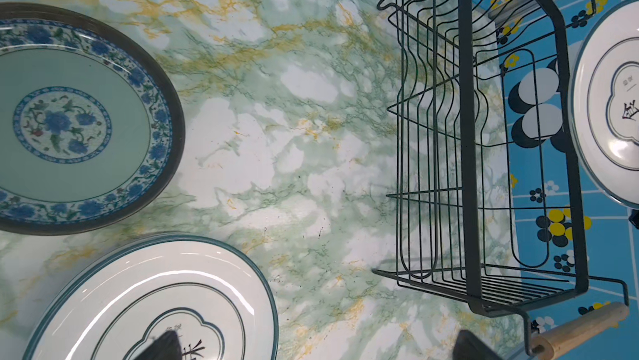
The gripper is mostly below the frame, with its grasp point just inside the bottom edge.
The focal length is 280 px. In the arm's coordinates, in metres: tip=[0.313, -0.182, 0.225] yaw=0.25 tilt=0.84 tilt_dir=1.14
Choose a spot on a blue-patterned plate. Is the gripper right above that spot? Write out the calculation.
Blue-patterned plate: pixel (37, 116)
Going straight down, the gripper lands at: (190, 275)
Gap right in the picture ≈ -0.110 m
Gap up in the picture ≈ 0.112 m
Picture right, in the arm's axes = (cos(yaw), sin(yaw)) = (cos(0.25), sin(0.25)) = (0.969, 0.247)
Picture up, in the arm's axes = (-sin(yaw), cos(yaw)) = (-0.247, 0.969)
Move = gap right · picture right + gap up · picture up = -0.110 · (0.969, 0.247) + 0.112 · (-0.247, 0.969) = (-0.134, 0.081) m
Goal = tip + move = (0.313, -0.182) + (-0.134, 0.081) = (0.179, -0.101) m
Distance to move = √((-0.134)² + 0.081²) = 0.157 m
Lined up (within 0.02 m)? 0.157 ≥ 0.02, so no
